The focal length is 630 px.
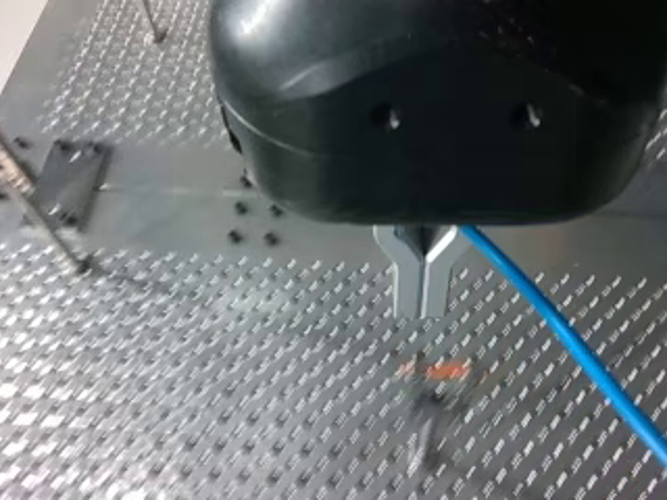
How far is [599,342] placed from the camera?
0.462 meters

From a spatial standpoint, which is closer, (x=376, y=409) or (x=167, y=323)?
(x=376, y=409)

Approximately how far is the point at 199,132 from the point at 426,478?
369 millimetres

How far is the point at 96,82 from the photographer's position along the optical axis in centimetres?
64.3

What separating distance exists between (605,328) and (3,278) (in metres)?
0.473

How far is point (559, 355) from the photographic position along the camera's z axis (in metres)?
0.458

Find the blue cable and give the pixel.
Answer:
(590,376)

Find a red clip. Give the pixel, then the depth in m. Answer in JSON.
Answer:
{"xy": [434, 369], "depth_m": 0.457}

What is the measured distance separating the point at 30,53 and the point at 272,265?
0.370m

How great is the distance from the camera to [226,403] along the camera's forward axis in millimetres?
456

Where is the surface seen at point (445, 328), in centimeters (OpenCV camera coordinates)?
(8.5, 5.9, 47.6)

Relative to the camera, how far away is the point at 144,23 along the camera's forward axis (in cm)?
69.2

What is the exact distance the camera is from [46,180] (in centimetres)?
57.3

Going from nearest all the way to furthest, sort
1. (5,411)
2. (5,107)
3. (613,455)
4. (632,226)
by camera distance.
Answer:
1. (613,455)
2. (5,411)
3. (632,226)
4. (5,107)

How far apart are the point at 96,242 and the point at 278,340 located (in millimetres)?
180

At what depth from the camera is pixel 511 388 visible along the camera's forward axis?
1.467 ft

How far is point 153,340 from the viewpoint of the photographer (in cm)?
48.5

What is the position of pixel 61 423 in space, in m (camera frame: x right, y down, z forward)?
(-0.189, 0.122, 0.454)

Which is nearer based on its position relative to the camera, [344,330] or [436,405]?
[436,405]
